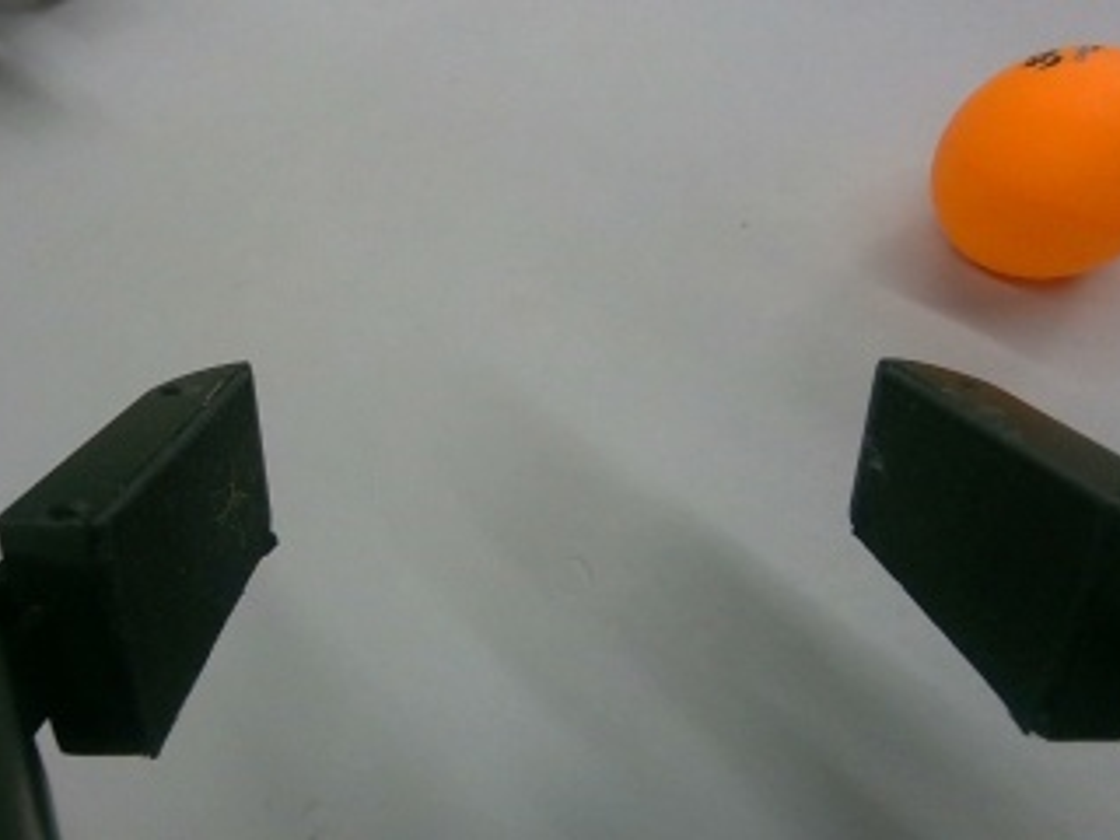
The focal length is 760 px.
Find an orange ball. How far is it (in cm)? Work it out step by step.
Pixel: (1072, 141)
Endpoints: (1019, 67), (1114, 258)
Apparent size = √((1114 − 1019)² + (258 − 67)²) = 213 px
True size ≈ 3.7 cm
Distance from the camera = focal length × true size ÷ apparent size = 760 × 3.7 ÷ 213 = 13.2 cm
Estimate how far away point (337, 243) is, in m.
0.204
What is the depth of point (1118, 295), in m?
0.144
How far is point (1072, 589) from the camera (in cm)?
6.7
